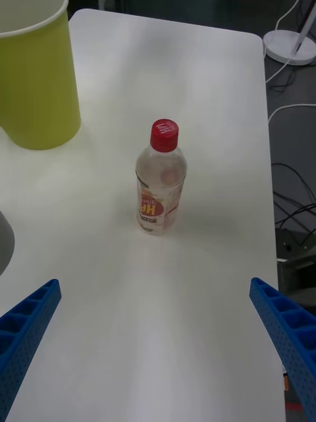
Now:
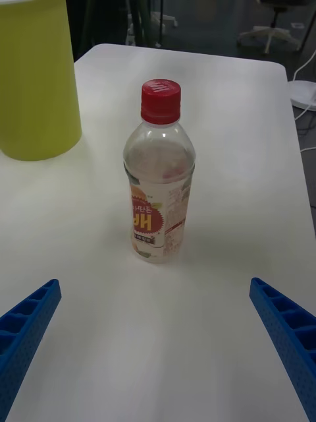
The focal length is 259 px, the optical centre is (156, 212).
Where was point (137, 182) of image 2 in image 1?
[147, 187]
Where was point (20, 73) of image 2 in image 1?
[34, 83]
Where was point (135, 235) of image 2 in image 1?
[142, 217]
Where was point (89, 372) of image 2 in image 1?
[118, 312]
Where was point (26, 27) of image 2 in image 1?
[39, 46]
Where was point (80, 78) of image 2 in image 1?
hidden
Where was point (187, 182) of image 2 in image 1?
[181, 184]
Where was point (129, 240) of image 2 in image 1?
[134, 218]
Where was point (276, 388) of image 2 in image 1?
[239, 312]
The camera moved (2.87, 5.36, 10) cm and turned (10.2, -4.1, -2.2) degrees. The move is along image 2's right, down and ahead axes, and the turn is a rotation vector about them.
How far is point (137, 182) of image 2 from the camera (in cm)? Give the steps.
Match in image 1: (147, 187)
Lens distortion: small
Without the rotation = (147, 187) rotated by (-10.2, 4.1, 2.2) degrees = (166, 233)
Shift in y = 233 − 182 = 51 px
Pixels from centre = 233 − 212 = 21 px
Depth = (focal length × move down − pixels from centre × move ahead) / shift = (259 × 5.36 − 21 × 10) / 51 = (1388.24 − 210) / 51 = 1178.24 / 51 = 23.1 cm
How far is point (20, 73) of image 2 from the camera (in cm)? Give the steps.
Match in image 1: (34, 83)
Lens distortion: small
Without the rotation = (34, 83) rotated by (-10.2, 4.1, 2.2) degrees = (67, 135)
Shift in y = 135 − 73 = 62 px
Pixels from centre = 135 − 212 = -77 px
Depth = (focal length × move down − pixels from centre × move ahead) / shift = (259 × 5.36 − (-77) × 10) / 62 = (1388.24 − (-770)) / 62 = 2158.24 / 62 = 34.8 cm
